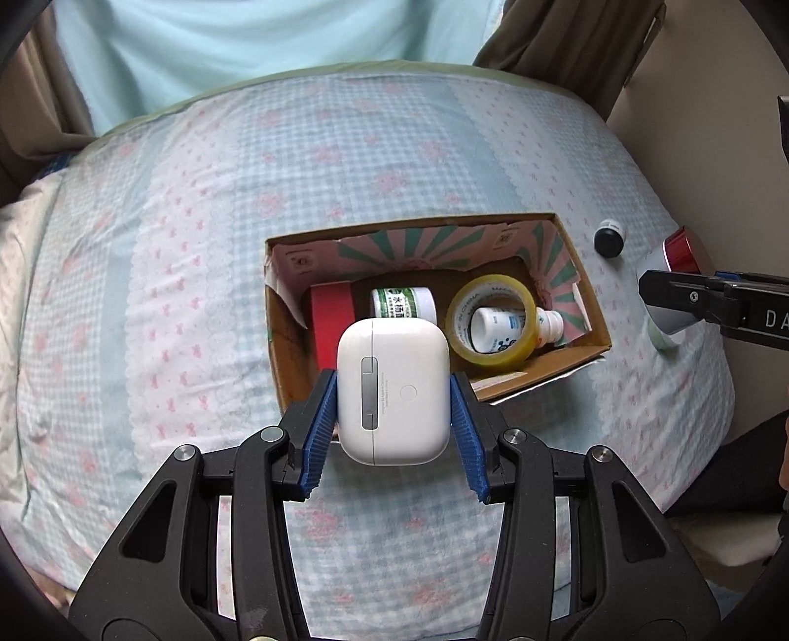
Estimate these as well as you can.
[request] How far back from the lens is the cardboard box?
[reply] Looks like 13 inches.
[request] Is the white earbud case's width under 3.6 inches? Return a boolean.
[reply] true
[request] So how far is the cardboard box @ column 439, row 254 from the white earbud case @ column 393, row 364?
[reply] Best guess: 10 inches.
